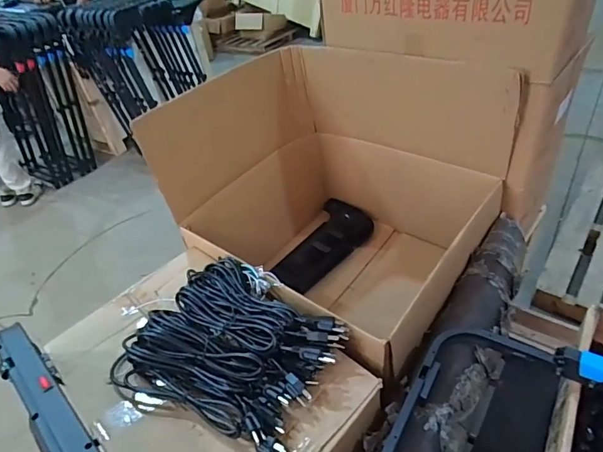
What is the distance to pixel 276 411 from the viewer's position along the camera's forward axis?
2.082ft

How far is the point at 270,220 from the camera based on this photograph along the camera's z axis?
48.32 inches

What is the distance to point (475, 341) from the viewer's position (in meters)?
0.724

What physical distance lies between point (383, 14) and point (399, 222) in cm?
58.1

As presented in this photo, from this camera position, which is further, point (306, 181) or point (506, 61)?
point (306, 181)

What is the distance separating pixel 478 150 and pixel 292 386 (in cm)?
69.6

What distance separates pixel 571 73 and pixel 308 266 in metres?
0.803

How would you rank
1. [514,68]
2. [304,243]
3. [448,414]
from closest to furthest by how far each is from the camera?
[448,414], [514,68], [304,243]

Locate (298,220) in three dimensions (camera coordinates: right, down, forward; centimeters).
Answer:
(-0.8, -1.8, 128.2)

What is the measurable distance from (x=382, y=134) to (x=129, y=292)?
0.750 meters

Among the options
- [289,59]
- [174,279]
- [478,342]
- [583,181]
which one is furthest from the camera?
[583,181]

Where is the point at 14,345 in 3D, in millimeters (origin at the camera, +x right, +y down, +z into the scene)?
(-430, 179, 645)

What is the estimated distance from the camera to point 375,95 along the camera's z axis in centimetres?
107.4

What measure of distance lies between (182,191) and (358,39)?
0.553 meters

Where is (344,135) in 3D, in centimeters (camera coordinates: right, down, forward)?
(12.7, -26.4, 122.3)

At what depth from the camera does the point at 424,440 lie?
62.9 centimetres

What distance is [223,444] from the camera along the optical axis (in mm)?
640

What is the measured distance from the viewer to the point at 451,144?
1.031 meters

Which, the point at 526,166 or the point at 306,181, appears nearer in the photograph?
the point at 526,166

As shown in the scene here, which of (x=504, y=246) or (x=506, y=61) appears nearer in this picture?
(x=506, y=61)

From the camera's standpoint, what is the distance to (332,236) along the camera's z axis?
1.222 m

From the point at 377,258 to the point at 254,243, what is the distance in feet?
1.172

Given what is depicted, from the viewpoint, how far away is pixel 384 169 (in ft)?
3.951
